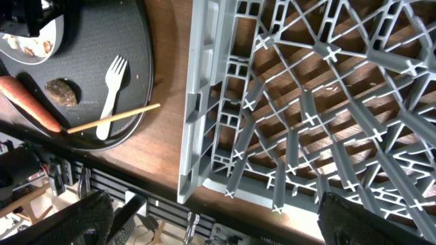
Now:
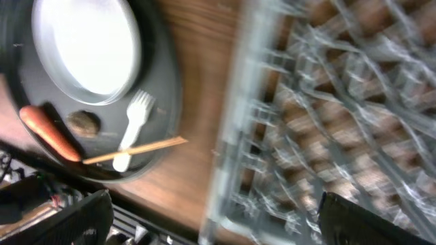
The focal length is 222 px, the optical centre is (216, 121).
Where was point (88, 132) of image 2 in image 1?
[69, 101]
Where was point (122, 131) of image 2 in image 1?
[102, 99]
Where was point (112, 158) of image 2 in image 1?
[94, 127]
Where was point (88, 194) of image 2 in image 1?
[77, 163]
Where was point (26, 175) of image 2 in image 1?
[14, 147]
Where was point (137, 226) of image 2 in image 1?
[127, 191]
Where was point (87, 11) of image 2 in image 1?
out of view
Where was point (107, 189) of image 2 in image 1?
[95, 158]
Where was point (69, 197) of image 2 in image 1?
[58, 166]
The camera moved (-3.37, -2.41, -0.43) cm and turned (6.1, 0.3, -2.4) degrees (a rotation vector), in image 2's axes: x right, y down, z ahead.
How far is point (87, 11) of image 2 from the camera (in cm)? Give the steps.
Same point in image 1: out of view, so can't triangulate
Estimated depth ≈ 33.0 cm
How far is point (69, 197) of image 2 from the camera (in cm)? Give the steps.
Same point in image 1: (58, 166)
Lens distortion: small
With the camera's turn undone = (58, 166) rotated by (-6.1, -0.3, 2.4) degrees = (50, 184)
Shift in x = 50 - 69 = -19 px
Pixels from centre = 50 - 216 = -166 px
Depth = (focal length × move right - pixels from centre × move ahead) / shift = (222 × (-3.37) - (-166) × (-0.43)) / (-19) = (-748.14 - 71.38) / (-19) = -819.52 / (-19) = 43.1 cm
